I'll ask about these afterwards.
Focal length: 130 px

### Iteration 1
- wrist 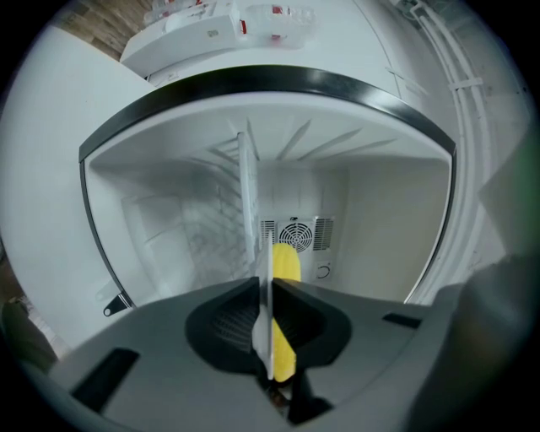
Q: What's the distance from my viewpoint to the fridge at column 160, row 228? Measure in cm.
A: 18.1 cm
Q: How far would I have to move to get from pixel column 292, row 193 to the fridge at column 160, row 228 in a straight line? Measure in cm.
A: 26.7 cm

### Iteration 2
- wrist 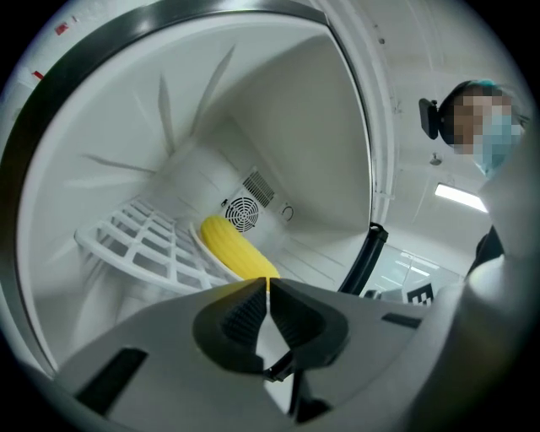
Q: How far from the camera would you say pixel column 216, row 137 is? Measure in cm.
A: 20.3 cm
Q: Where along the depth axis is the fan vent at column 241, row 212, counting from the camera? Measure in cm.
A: 27.4 cm
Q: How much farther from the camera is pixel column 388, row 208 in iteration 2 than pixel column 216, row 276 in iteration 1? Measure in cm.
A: 149.1 cm
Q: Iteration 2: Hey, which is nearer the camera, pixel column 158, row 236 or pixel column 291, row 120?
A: pixel column 158, row 236

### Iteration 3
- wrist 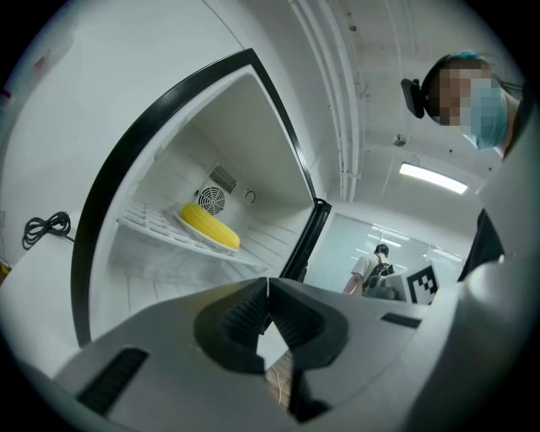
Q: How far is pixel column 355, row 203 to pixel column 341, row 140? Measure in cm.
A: 171.8 cm
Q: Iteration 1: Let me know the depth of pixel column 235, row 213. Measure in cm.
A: 28.4 cm
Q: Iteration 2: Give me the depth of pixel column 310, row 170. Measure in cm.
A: 22.8 cm
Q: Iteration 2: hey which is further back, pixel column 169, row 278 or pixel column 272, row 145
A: pixel column 272, row 145
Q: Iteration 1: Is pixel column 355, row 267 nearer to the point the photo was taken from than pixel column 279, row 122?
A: no
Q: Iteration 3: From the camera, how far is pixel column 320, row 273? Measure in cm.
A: 264.7 cm
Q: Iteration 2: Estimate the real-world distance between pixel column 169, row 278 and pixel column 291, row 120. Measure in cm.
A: 22.6 cm
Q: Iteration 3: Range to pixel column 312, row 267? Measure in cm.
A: 275.7 cm
